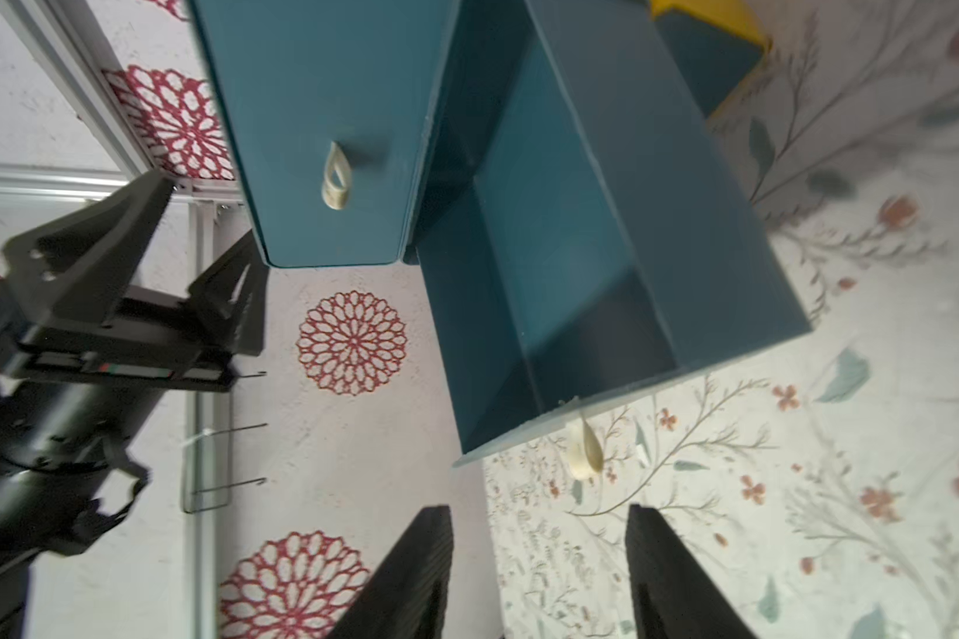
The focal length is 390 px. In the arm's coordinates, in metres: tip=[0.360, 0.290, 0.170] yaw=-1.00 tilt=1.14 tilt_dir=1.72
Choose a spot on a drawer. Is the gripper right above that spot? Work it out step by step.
Drawer: pixel (613, 202)
Where the gripper would land: (872, 425)
Error right in the image ≈ 0.002 m
Error up in the image ≈ 0.075 m
Image right, in the arm's axes = (cos(yaw), sin(yaw)) = (cos(-1.00), sin(-1.00)) = (0.540, -0.841)
Image up, in the arm's axes = (-sin(yaw), cos(yaw)) = (0.841, 0.540)
Move = error right × image right + error up × image up = 0.002 × (0.540, -0.841) + 0.075 × (0.841, 0.540) = (0.064, 0.039) m
Target = tip + move = (0.360, 0.290) + (0.064, 0.039) = (0.424, 0.329) m
Length of the move = √(0.064² + 0.039²) = 0.075 m
Lined up (within 0.02 m)? 0.075 ≥ 0.02, so no
